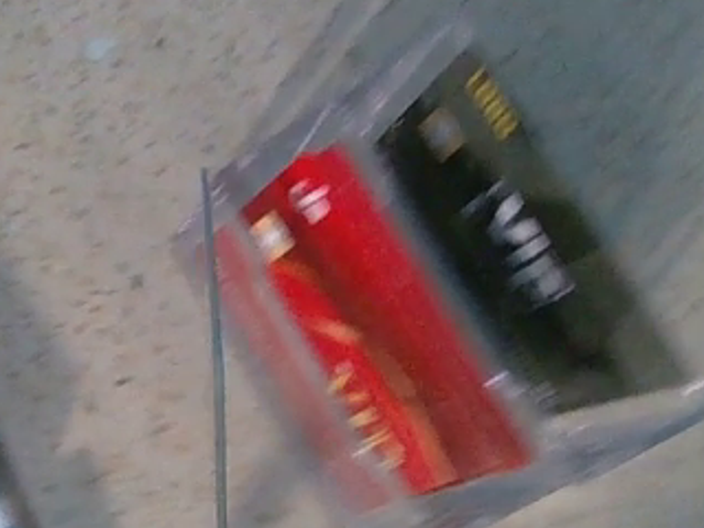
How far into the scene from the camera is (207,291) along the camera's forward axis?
0.812 ft

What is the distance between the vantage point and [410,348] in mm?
207

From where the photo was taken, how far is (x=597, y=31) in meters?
0.268

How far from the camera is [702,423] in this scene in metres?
0.256

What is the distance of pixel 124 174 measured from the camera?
25.2cm

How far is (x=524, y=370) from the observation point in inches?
8.60

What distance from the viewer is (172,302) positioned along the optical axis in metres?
0.248

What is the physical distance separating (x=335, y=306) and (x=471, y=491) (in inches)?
2.16

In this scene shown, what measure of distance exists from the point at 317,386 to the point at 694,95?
0.138 metres

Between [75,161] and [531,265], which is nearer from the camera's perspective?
[531,265]

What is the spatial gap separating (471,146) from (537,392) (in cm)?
6.2

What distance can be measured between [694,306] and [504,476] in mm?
90

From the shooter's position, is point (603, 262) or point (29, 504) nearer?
point (603, 262)

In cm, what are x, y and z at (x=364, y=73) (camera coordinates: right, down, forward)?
(0.3, -5.6, 26.1)

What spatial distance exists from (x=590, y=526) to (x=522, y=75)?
5.13 inches

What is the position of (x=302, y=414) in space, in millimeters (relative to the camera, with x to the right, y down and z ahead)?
(-14, 43, 247)

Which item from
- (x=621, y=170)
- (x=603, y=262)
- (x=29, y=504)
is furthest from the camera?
(x=621, y=170)

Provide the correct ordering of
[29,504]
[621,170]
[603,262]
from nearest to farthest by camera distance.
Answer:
[603,262] → [29,504] → [621,170]

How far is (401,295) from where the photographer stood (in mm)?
204

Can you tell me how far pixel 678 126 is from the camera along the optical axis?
0.266 meters

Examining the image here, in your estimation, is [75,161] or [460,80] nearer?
[460,80]

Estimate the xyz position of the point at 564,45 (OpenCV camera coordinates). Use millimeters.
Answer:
(61, -64, 267)

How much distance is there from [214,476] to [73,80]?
0.125 meters
